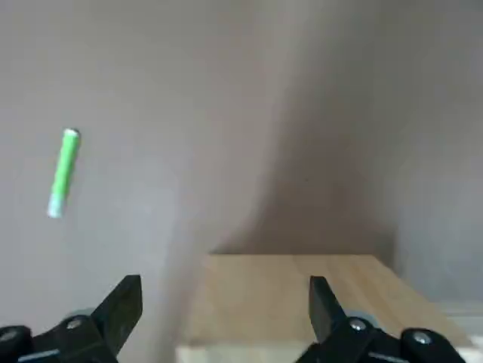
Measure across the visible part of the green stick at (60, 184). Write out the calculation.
Real span: about 13.3 cm
Endpoints: (53, 218), (74, 129)
Span in pixels = sqrt((74 - 53)^2 + (218 - 129)^2) = 91 px
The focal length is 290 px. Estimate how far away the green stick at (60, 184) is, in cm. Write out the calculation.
Depth = focal length * real span / span in pixels = 290 * 13.3 / 91 = 42.4 cm
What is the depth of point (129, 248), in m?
0.43
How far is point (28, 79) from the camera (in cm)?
39.5
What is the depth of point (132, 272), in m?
0.43
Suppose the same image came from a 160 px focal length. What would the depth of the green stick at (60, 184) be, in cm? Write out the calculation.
Depth = focal length * real span / span in pixels = 160 * 13.3 / 91 = 23.4 cm
